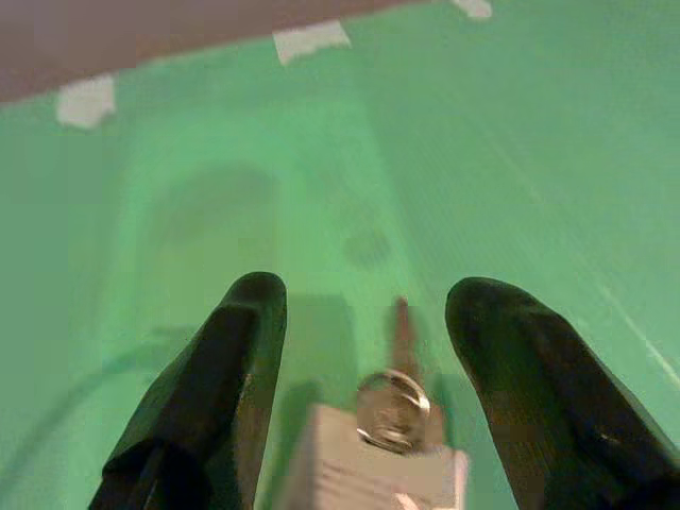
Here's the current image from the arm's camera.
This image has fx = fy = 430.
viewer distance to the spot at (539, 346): 69 mm
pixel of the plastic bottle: not found
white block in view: true
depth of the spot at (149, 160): 219 mm
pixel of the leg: can't see any leg
